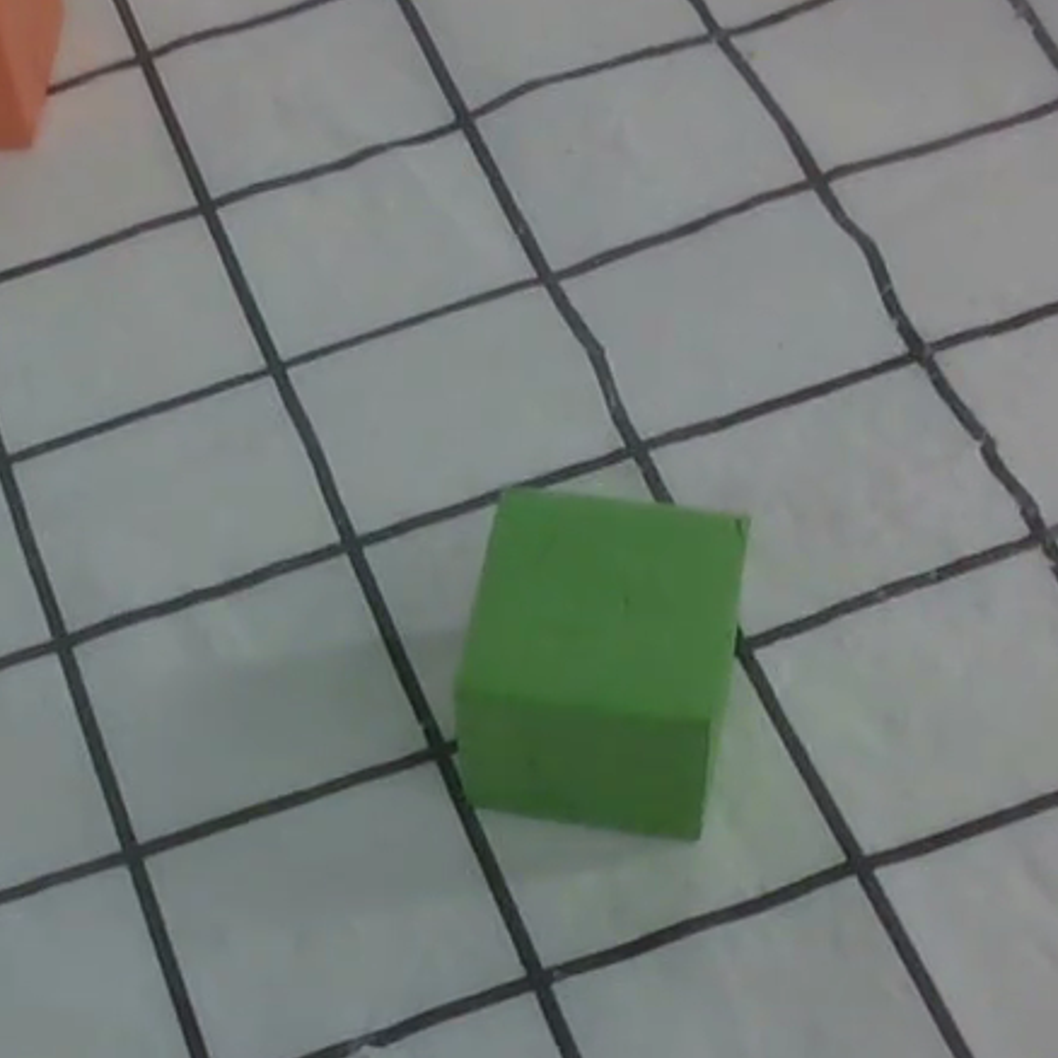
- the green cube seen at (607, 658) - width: 4 centimetres.
